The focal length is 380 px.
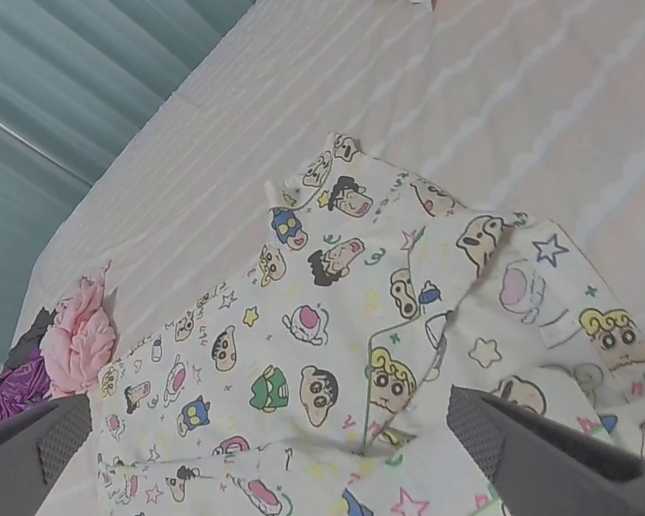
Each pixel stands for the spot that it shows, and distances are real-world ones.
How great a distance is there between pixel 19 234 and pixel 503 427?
7.149 feet

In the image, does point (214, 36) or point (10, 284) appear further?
point (10, 284)

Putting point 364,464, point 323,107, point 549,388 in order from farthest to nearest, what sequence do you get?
point 323,107 > point 364,464 > point 549,388

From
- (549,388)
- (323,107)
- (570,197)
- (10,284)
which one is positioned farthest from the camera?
(10,284)

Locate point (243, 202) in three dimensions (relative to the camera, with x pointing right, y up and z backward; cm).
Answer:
(-11.5, 8.1, -55.1)

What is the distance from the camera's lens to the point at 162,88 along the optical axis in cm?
146.6

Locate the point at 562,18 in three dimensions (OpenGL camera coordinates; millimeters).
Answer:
(268, 243, -333)

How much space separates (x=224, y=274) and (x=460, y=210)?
310 millimetres

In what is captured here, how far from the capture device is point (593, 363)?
214 millimetres

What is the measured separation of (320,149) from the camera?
49.1 cm

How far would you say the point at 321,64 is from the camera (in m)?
0.60

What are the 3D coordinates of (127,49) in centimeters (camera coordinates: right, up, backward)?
(-79.6, 86.3, -130.1)

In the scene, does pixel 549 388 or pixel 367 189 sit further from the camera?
pixel 367 189

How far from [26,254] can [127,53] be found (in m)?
1.20

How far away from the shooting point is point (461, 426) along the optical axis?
0.10 m

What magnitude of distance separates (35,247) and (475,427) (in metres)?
2.19

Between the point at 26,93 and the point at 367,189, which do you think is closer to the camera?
the point at 367,189

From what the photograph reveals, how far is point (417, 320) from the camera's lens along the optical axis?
300mm

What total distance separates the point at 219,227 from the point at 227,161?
15.5 centimetres

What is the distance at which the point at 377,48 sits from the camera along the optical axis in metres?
0.52

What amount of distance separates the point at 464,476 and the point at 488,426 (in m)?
0.15

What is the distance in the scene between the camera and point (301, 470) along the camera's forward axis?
0.28m

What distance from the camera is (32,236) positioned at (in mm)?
1614
